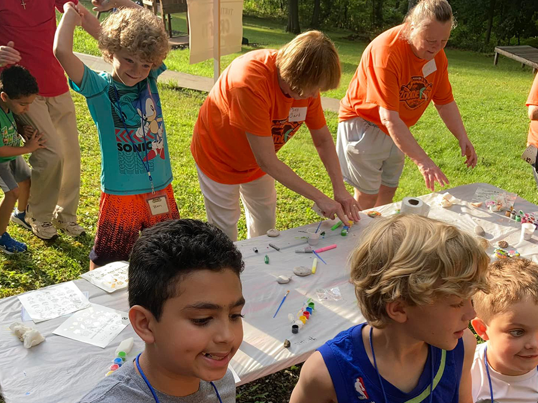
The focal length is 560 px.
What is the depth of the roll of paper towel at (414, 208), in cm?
314.5
